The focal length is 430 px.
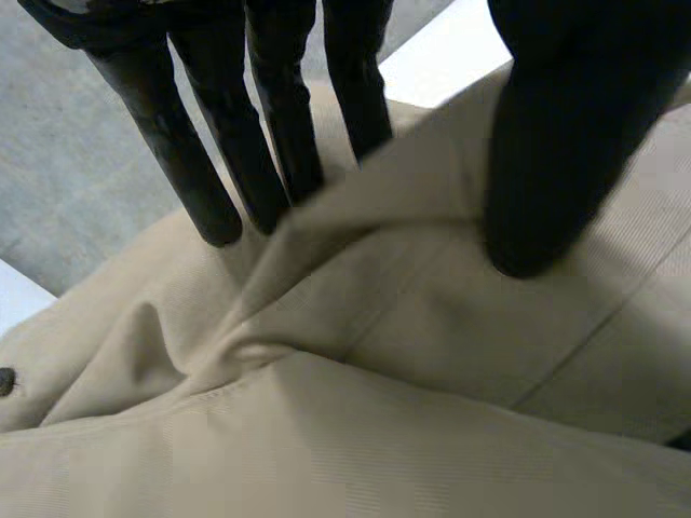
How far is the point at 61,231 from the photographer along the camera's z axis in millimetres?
584

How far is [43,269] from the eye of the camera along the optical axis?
23.36 inches

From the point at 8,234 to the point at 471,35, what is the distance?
25.31 inches

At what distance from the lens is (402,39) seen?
0.658m

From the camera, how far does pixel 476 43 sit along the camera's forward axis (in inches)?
17.67

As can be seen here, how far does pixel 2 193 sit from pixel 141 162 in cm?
17.3

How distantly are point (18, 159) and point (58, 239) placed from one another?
0.112 meters

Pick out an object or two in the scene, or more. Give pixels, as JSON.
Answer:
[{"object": "beige cloth", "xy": [410, 357]}, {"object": "small button", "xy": [5, 380]}]

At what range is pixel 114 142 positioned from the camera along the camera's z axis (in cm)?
57.0

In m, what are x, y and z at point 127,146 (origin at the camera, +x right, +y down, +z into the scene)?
(-0.299, -0.160, 0.576)

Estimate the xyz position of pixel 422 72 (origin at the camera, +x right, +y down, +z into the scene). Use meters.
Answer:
(0.088, -0.220, 0.489)

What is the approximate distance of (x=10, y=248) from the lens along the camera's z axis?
569 mm

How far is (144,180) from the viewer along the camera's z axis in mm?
599

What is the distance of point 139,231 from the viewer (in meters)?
0.623

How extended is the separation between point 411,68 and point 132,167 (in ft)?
1.316
